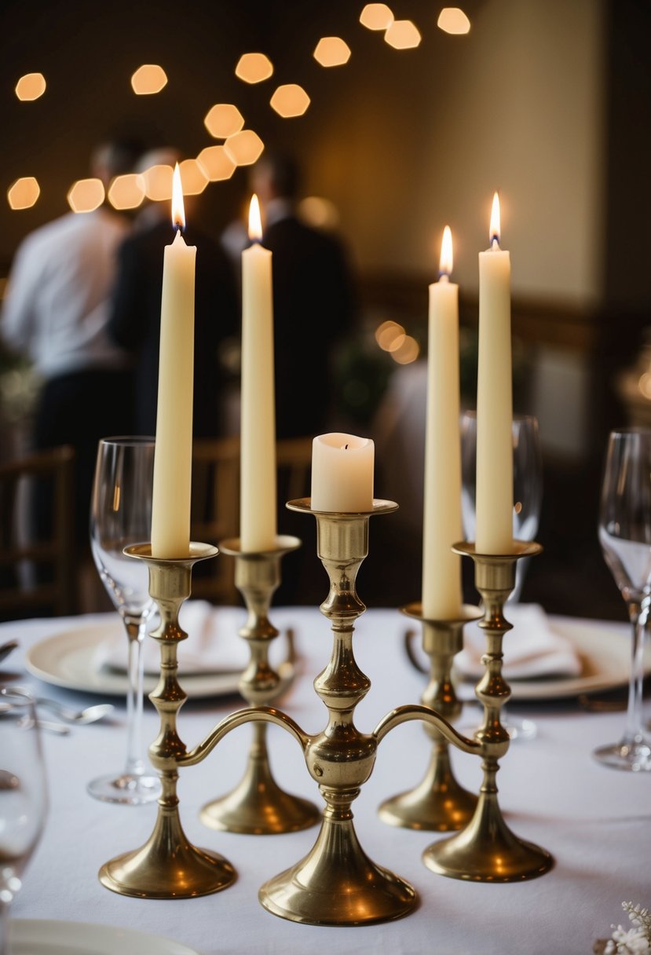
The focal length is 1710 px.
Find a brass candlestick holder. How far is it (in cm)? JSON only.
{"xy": [336, 754], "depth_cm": 96.1}
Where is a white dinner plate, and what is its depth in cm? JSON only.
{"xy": [89, 678], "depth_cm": 135.3}
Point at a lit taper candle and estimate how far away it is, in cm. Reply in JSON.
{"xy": [175, 393], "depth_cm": 98.3}
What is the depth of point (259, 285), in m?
1.11
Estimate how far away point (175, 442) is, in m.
0.99
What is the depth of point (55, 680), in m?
1.32
